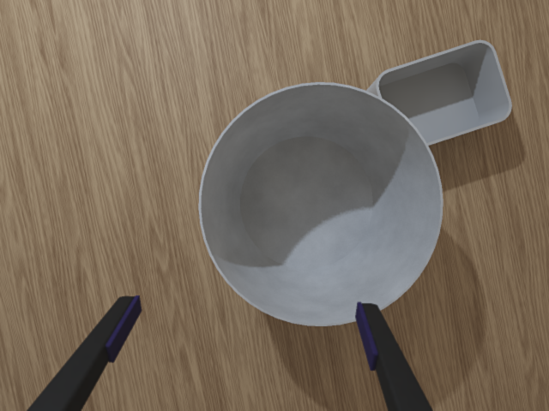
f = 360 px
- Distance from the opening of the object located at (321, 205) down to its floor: 11.3 centimetres
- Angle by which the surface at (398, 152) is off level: 82°
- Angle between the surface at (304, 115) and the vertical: 12°
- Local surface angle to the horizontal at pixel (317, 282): 76°
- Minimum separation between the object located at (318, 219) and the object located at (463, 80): 1.1 centimetres
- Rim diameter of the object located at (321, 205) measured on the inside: 18.1 centimetres
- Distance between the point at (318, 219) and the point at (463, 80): 21.7 centimetres
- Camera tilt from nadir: 1°
